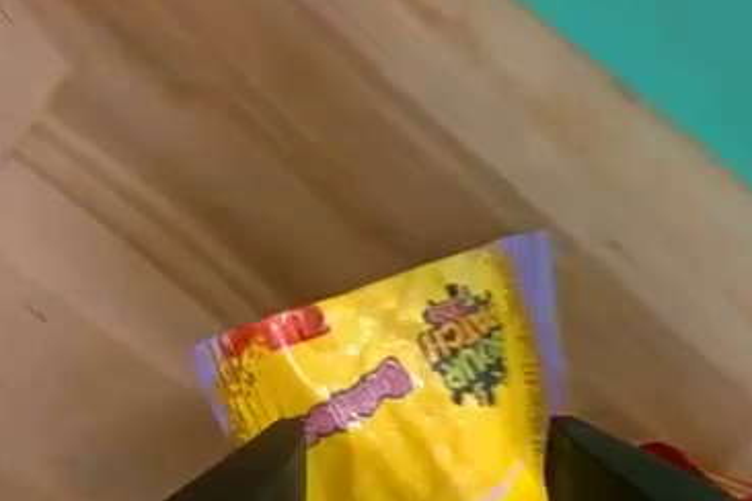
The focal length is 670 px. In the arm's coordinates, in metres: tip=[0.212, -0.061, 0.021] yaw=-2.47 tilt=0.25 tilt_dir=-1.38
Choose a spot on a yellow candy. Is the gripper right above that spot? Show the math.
Yellow candy: pixel (401, 454)
Where the gripper would land: (421, 422)
Gap right in the picture ≈ -0.004 m
Gap up in the picture ≈ -0.005 m
Picture right, in the arm's axes = (cos(yaw), sin(yaw)) = (cos(-2.47), sin(-2.47)) = (-0.783, -0.622)
Picture up, in the arm's axes = (-sin(yaw), cos(yaw)) = (0.622, -0.783)
Move = gap right * picture right + gap up * picture up = -0.004 * (-0.783, -0.622) + (-0.005) * (0.622, -0.783) = (0.000, 0.006) m
Target = tip + move = (0.212, -0.061) + (0.000, 0.006) = (0.212, -0.055) m
Distance to move = sqrt(0.000^2 + 0.006^2) = 0.006 m
Lined up (within 0.02 m)? 0.006 < 0.02, so yes
